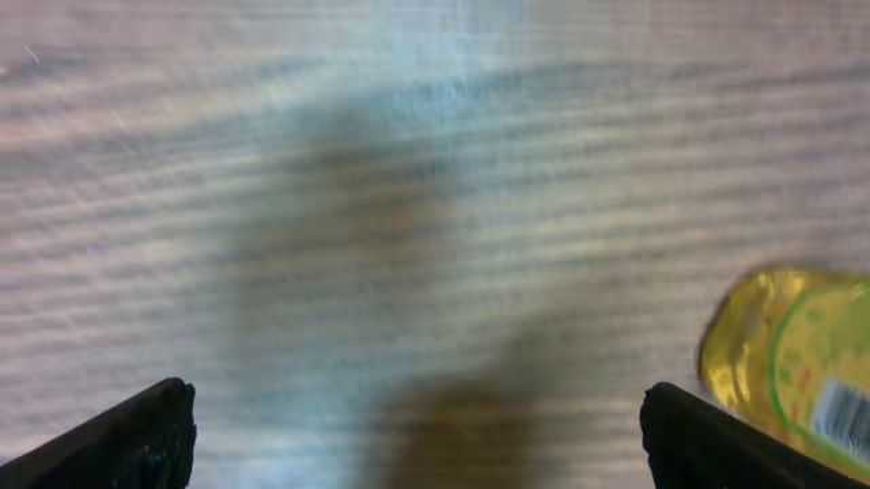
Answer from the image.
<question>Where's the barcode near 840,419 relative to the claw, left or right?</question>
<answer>right</answer>
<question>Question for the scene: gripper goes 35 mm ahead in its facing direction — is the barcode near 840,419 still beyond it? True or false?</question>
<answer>false</answer>
